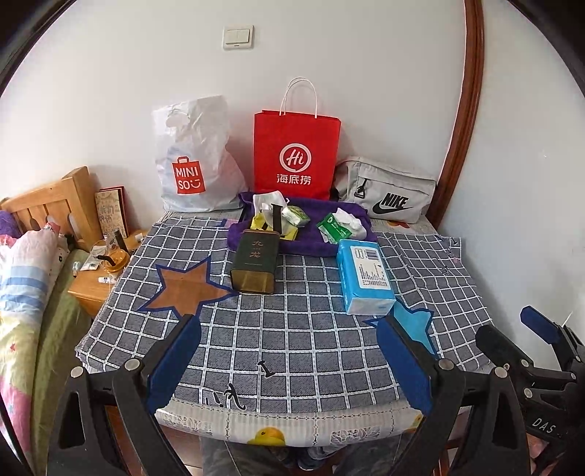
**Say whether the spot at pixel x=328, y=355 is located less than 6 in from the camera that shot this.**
no

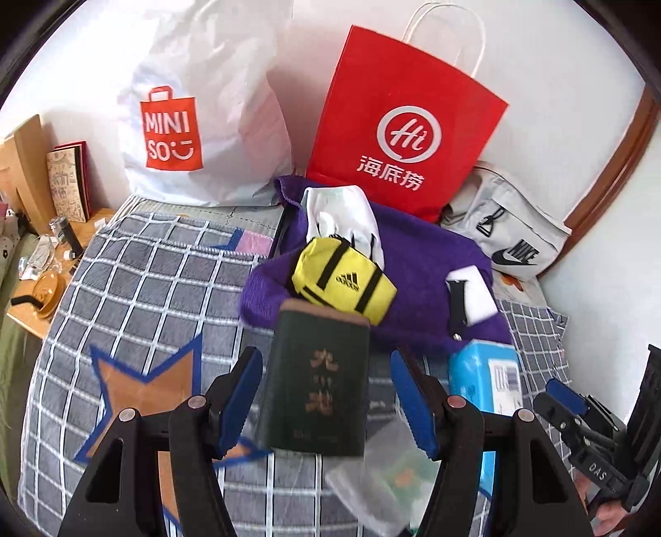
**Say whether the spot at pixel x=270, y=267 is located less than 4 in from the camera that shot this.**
no

